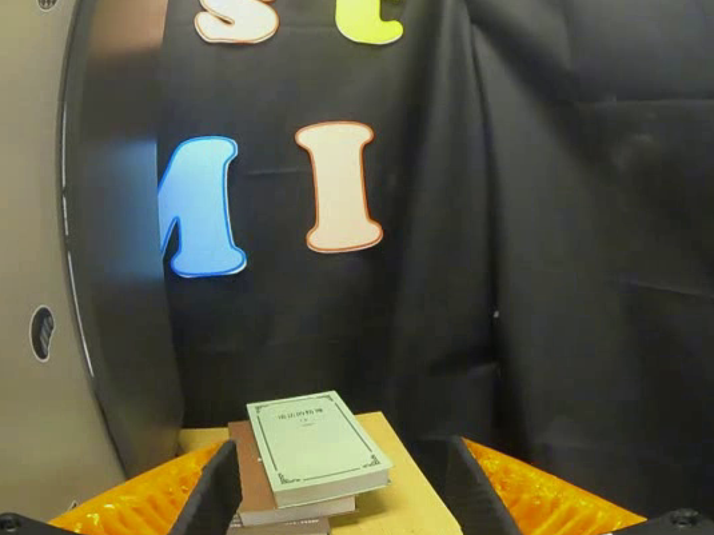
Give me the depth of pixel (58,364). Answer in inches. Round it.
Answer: 10 in
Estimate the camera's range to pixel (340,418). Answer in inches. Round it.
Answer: 24 in
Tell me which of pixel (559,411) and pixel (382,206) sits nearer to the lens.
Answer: pixel (559,411)
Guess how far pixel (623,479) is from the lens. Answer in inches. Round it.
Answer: 23 in
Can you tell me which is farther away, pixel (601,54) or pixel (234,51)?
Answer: pixel (234,51)
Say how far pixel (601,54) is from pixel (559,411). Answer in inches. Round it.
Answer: 31 in
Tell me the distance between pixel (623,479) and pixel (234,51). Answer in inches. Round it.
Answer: 49 in
